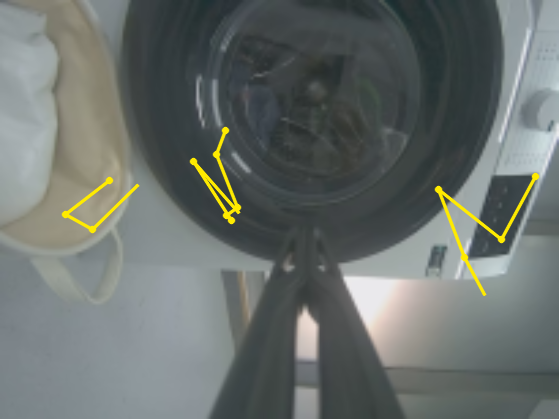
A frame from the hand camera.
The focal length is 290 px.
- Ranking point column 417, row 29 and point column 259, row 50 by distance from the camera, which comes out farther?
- Point column 259, row 50 is further.
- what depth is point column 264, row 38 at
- Roughly 367 millimetres from the viewpoint.
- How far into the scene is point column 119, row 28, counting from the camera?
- Its depth is about 357 millimetres.
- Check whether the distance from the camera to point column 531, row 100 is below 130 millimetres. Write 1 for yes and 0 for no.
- 0
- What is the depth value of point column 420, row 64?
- Maybe 336 millimetres.
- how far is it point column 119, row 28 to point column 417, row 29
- They're about 364 millimetres apart.
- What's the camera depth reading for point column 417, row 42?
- The depth is 324 millimetres.
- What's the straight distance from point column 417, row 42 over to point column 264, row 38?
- Just about 195 millimetres.
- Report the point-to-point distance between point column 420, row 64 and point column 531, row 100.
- About 142 millimetres, straight-line.
